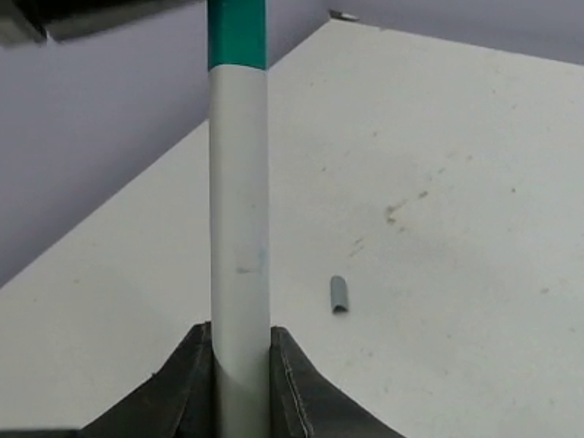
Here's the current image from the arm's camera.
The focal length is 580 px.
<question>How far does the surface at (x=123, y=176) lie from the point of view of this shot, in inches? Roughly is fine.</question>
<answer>around 27 inches</answer>
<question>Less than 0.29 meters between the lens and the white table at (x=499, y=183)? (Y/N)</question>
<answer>N</answer>
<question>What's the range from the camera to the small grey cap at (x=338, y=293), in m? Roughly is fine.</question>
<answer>around 0.45 meters</answer>
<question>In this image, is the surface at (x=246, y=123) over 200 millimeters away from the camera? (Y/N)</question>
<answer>N</answer>
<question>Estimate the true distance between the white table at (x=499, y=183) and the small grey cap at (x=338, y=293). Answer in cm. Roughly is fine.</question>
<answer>around 16 centimeters</answer>
